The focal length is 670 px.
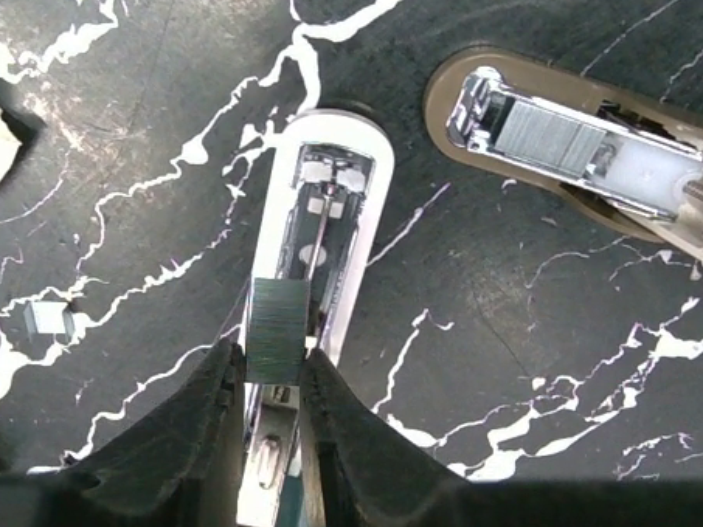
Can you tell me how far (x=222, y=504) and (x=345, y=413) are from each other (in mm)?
24

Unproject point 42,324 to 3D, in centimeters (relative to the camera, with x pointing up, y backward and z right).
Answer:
(-1.9, -20.1, -9.7)

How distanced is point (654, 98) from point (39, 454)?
22.0 centimetres

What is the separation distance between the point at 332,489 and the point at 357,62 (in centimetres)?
12.1

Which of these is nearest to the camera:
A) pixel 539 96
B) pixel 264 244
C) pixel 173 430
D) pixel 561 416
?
pixel 173 430

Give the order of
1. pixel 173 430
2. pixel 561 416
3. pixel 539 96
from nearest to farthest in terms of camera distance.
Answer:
1. pixel 173 430
2. pixel 539 96
3. pixel 561 416

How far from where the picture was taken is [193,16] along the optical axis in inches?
6.34

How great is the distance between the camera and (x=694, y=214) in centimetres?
15.9

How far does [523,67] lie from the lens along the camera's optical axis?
0.16 m

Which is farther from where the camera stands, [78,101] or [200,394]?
[78,101]

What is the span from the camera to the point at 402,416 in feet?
0.71

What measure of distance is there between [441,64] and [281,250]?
62 millimetres

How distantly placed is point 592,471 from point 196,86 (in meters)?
0.17

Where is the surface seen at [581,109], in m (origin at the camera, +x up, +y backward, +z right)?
(0.036, -0.161, 0.053)

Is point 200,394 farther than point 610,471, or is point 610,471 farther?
point 610,471

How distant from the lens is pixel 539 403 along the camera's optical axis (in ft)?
0.70

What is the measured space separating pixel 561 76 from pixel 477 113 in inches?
0.80

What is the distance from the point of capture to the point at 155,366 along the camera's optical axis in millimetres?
208

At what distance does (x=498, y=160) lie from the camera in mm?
168

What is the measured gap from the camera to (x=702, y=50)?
167mm

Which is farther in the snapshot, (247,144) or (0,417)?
(0,417)

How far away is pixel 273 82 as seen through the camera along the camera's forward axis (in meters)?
0.17

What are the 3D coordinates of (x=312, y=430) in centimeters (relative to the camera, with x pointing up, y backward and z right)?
(-2.3, -9.3, -0.6)
